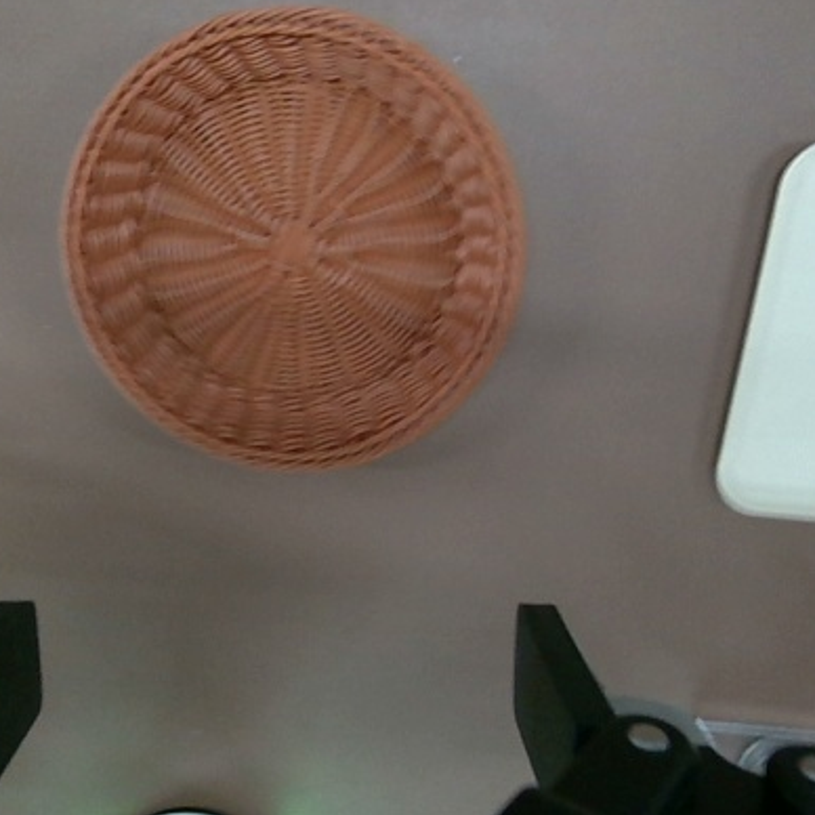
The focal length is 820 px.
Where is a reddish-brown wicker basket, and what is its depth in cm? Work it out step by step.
Position in the image: (293, 230)
Edges: (293, 9), (293, 467)
Apparent size = 467 - 9 = 458 px
Physical size ≈ 28.9 cm
Distance = focal length × physical size / apparent size = 820 × 28.9 / 458 = 51.7 cm
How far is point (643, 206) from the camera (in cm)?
55.3
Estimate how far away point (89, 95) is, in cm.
55.3
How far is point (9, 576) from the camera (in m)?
0.652
